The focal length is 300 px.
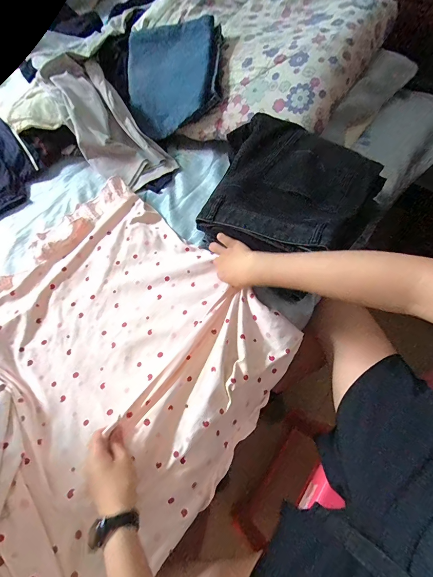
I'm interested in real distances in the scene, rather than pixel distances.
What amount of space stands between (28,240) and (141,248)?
0.256 metres

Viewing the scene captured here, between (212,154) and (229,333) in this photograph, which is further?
(212,154)

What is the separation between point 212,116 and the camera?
664mm

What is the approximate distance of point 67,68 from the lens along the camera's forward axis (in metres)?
0.701

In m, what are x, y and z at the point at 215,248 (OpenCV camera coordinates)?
(-0.002, -0.071, 0.528)

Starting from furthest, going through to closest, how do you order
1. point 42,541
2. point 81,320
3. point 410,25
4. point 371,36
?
1. point 410,25
2. point 371,36
3. point 81,320
4. point 42,541

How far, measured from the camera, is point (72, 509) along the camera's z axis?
395 mm

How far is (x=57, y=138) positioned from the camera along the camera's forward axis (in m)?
0.724

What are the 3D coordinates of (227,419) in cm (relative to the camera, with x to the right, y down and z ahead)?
(1.7, 21.6, 48.8)

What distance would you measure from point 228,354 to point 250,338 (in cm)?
5.1

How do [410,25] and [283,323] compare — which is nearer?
[283,323]

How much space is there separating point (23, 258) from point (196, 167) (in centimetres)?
43.1

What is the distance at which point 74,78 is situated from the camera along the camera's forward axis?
685 mm

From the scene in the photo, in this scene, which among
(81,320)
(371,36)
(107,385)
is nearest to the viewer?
(107,385)

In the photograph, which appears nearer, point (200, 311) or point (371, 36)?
point (200, 311)

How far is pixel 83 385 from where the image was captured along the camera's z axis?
1.625ft

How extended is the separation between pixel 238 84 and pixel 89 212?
1.363 ft

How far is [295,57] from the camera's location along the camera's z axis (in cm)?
57.6

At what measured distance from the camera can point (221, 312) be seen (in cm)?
52.2

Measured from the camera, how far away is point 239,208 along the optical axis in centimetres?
51.1

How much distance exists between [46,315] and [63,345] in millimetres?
71

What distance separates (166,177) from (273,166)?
0.267 metres

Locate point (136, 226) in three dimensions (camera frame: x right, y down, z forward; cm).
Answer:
(-16.9, -13.1, 62.4)
